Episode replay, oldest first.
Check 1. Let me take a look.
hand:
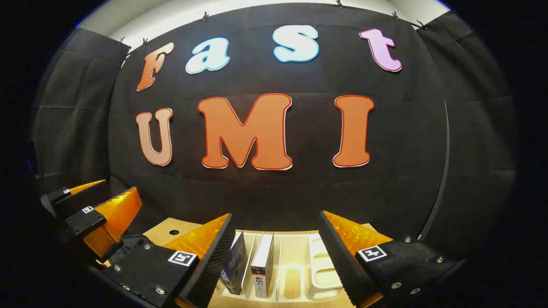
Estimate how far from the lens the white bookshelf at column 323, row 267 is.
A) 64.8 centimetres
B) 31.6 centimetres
B) 31.6 centimetres
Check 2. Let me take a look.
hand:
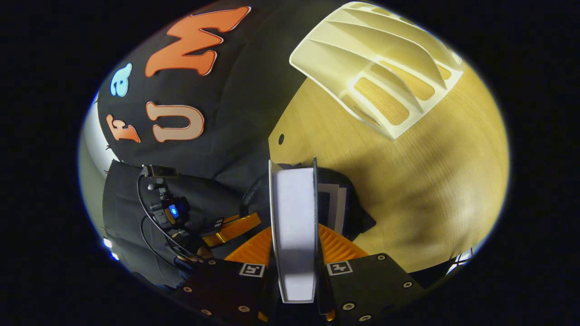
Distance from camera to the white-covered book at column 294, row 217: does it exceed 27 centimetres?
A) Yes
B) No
B) No
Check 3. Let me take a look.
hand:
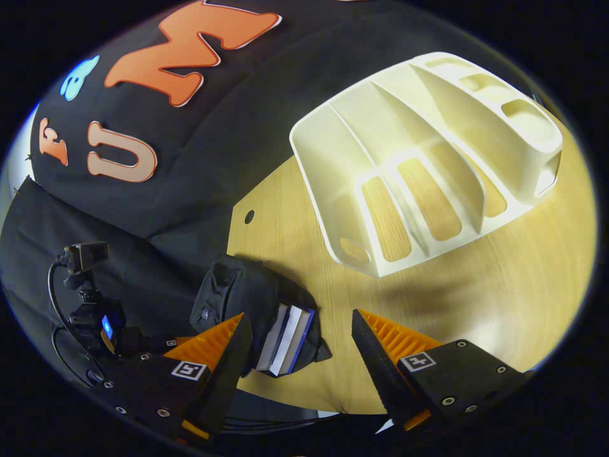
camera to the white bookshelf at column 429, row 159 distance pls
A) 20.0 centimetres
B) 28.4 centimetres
B) 28.4 centimetres
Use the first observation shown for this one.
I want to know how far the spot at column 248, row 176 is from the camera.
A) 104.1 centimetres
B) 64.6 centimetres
B) 64.6 centimetres
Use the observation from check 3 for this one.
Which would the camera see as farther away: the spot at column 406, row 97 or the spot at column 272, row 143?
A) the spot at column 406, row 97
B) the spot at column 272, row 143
B) the spot at column 272, row 143
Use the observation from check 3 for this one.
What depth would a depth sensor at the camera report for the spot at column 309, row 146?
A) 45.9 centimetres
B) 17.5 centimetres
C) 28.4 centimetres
C) 28.4 centimetres
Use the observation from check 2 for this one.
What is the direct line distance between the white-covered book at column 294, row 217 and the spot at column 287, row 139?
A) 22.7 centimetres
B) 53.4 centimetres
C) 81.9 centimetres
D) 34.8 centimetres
B) 53.4 centimetres
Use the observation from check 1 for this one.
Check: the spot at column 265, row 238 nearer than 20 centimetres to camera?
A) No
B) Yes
A) No
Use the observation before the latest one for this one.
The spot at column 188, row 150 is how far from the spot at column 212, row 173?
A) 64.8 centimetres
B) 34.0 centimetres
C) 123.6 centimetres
B) 34.0 centimetres
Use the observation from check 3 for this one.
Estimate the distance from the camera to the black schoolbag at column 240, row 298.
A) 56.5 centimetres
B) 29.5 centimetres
B) 29.5 centimetres
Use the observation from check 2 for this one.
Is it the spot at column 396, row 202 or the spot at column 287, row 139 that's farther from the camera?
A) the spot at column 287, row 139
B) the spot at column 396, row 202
A) the spot at column 287, row 139
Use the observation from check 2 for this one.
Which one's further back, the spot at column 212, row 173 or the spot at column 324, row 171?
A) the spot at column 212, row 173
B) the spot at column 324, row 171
A) the spot at column 212, row 173
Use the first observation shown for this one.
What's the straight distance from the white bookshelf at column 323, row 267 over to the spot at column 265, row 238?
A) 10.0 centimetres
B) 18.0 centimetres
B) 18.0 centimetres
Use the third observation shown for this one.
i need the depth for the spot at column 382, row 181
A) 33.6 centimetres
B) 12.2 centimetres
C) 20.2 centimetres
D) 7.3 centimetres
A) 33.6 centimetres
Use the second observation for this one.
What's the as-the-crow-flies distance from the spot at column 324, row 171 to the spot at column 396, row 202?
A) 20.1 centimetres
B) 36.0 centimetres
A) 20.1 centimetres
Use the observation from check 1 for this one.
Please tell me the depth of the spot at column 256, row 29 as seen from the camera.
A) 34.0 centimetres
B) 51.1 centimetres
B) 51.1 centimetres
